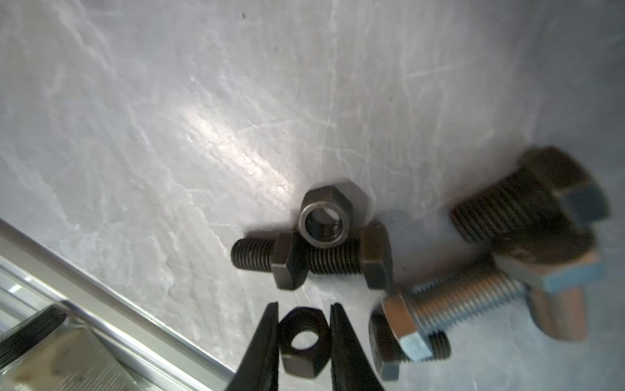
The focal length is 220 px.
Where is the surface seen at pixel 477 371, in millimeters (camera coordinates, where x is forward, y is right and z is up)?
(117, 92, -90)

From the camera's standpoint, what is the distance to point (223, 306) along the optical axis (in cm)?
13.3

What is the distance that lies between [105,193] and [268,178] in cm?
9.1

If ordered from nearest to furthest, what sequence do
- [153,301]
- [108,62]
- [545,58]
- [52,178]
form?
[545,58] → [108,62] → [52,178] → [153,301]

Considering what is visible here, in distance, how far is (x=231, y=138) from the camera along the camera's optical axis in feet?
0.299

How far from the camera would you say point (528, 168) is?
0.065m

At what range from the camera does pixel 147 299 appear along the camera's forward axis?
144mm

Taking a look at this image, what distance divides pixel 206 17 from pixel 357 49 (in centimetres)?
5.3

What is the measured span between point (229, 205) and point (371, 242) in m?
0.066

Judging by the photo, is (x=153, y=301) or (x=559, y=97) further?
(x=153, y=301)

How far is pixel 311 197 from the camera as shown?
0.088 metres

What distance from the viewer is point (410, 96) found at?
74 millimetres

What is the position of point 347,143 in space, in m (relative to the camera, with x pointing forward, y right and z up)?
(0.084, 0.016, 0.017)

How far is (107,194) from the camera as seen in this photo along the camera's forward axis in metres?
0.115

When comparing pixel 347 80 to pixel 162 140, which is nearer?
pixel 347 80

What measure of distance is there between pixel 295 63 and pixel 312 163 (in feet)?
0.112

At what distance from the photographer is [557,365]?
0.106 meters

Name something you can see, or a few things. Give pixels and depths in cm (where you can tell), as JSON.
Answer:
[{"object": "counter", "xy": [152, 118], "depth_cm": 9.4}, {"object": "black nut", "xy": [306, 341]}, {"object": "loose screws", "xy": [311, 259], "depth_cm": 9.3}]
